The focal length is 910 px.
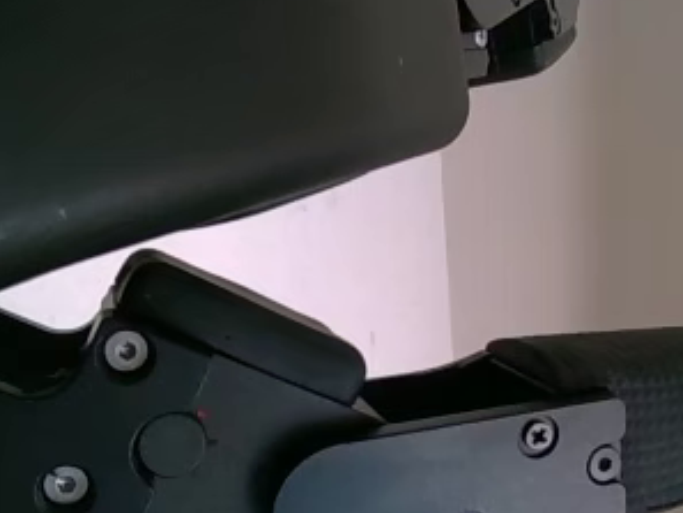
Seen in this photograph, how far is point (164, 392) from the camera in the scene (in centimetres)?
7.9

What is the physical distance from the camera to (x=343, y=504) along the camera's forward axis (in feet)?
0.270

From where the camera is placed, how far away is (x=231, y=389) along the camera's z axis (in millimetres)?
81

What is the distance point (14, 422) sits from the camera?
0.251ft

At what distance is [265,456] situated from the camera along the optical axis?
8.3 centimetres

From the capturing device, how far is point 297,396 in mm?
83

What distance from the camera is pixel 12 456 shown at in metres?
0.077

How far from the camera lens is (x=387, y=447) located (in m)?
0.082

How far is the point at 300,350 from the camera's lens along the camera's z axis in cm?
8.3
